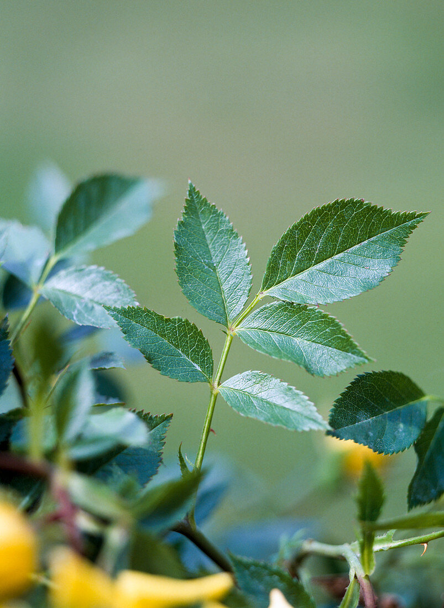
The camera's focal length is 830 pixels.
Operator: Does the green leaflet at (338, 251) surpass 0.034 meters in width?
Robot: no
Operator: Need the green leaflet at (338, 251)'s length. I need it in metres.
Robot: 0.032
Operator: Give an estimate of the distance between the green leaflet at (338, 251) and the green stem at (213, 402). I need it in metres.
Robot: 0.035
